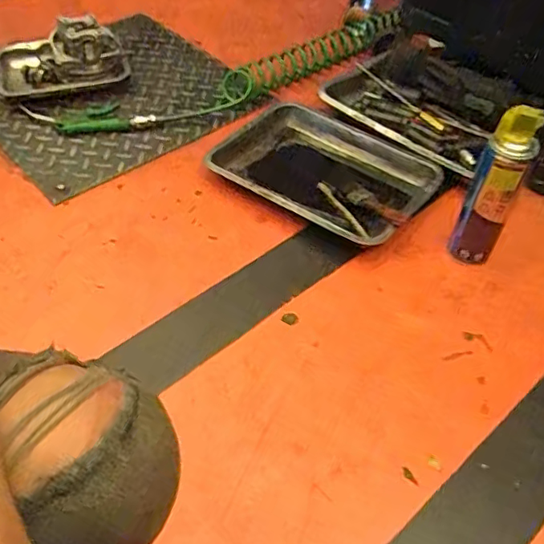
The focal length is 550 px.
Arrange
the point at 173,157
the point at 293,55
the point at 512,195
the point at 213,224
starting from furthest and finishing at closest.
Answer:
the point at 293,55
the point at 173,157
the point at 213,224
the point at 512,195

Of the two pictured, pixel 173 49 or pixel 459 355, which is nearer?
pixel 459 355

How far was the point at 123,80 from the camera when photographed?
45.47 inches

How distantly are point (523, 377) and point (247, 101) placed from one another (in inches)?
29.32

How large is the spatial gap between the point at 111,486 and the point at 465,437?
53.6cm

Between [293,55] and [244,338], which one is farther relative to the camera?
[293,55]

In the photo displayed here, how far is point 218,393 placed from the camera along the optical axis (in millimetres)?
685

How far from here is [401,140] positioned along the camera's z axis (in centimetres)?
103.3

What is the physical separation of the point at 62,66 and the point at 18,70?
112mm

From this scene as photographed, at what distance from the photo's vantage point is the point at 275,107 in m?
1.094

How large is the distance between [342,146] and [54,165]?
537mm

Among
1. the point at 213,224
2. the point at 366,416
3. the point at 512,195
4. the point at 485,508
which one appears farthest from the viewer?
the point at 213,224

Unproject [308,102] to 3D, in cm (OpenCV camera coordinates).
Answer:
(7.4, -34.4, 113.6)

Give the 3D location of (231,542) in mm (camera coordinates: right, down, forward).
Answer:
(-43, 286, 571)

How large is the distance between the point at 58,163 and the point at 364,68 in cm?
67.2

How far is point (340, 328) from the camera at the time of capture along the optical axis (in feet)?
2.549

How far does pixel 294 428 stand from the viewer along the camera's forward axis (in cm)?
67.1

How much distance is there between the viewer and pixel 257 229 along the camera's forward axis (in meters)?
0.899

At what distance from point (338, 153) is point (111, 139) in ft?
1.432

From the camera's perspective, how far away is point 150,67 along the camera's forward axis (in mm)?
1234

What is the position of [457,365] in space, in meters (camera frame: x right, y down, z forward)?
(0.249, 0.126, 0.742)

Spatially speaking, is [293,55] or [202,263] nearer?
[202,263]

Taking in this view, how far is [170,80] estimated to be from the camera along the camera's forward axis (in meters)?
1.211
